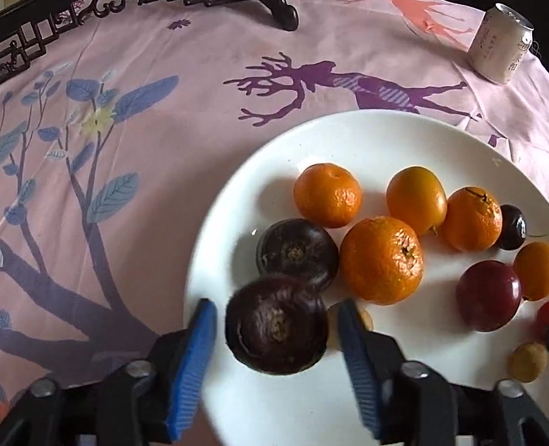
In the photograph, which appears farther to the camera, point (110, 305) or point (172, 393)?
point (110, 305)

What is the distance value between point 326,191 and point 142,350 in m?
0.128

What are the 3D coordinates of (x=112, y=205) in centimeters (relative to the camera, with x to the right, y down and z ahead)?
(-10.5, -1.1, 20.0)

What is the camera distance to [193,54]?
28.5 cm

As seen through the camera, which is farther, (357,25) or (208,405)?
(357,25)

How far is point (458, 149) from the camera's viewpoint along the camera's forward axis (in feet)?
0.688

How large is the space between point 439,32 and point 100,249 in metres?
0.461

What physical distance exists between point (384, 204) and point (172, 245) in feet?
0.431

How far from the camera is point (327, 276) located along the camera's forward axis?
0.159 meters

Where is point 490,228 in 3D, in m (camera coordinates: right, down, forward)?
(0.126, 0.004, 0.166)

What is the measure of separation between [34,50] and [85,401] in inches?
15.23

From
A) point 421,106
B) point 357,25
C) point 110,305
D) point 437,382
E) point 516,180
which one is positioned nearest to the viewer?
point 437,382

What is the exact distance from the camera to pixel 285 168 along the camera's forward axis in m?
0.189

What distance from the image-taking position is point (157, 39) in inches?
11.95

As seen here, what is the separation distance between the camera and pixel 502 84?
1.012ft

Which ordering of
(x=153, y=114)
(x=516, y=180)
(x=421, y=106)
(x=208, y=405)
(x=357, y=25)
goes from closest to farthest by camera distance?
(x=208, y=405) → (x=516, y=180) → (x=153, y=114) → (x=421, y=106) → (x=357, y=25)

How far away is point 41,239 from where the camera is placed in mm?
186

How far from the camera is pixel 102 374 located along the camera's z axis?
0.149m

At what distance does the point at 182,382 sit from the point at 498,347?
18.4 centimetres

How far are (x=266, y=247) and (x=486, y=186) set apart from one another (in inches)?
6.58

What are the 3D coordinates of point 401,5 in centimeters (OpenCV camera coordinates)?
(18.8, -32.1, 39.3)

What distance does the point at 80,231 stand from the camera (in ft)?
0.623

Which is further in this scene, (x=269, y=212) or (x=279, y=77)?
(x=279, y=77)
